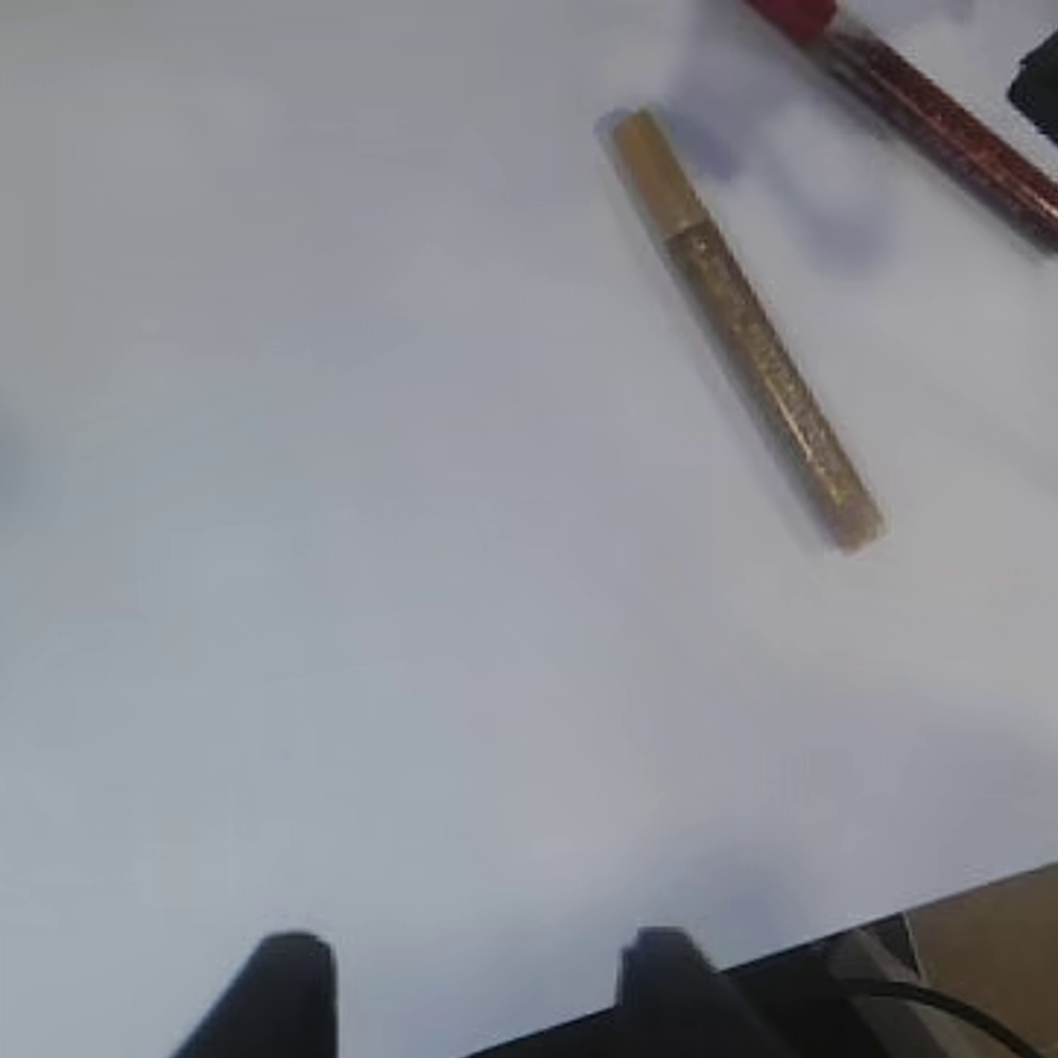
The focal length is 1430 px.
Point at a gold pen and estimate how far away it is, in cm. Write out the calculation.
Position in the image: (688, 232)
Opposite edges: (623, 120), (866, 543)
Span in pixels = √((866 - 623)² + (543 - 120)²) = 488 px
Actual span ≈ 12.9 cm
Distance from the camera = focal length · actual span / span in pixels = 1430 · 12.9 / 488 = 37.8 cm
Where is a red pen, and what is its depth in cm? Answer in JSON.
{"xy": [965, 138], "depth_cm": 39.2}
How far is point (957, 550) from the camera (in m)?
0.405
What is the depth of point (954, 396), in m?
0.404
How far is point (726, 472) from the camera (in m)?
0.392
